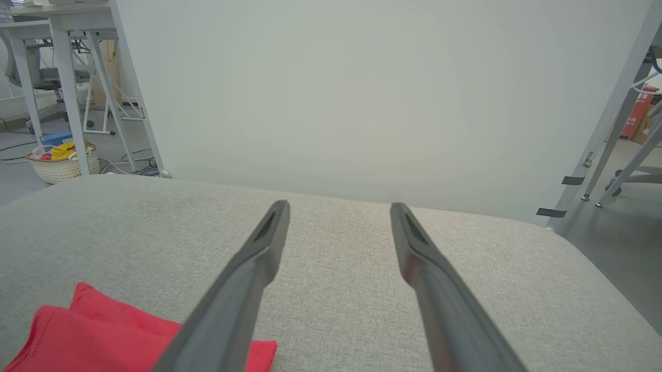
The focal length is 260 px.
point (x=426, y=270) distance from viewpoint:
8 centimetres
distance camera to point (x=257, y=282):
7 centimetres
real distance point (x=76, y=110) to point (x=426, y=270):
152 centimetres
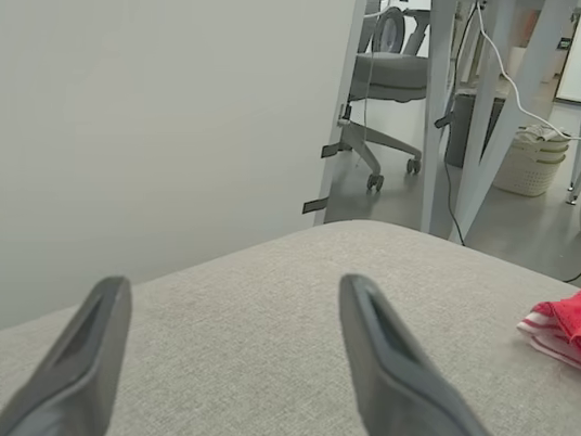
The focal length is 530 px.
point (x=294, y=320) distance from viewpoint:
39 centimetres
distance camera to point (x=197, y=400):
29 centimetres
real distance point (x=294, y=320) to point (x=331, y=234):
22 centimetres
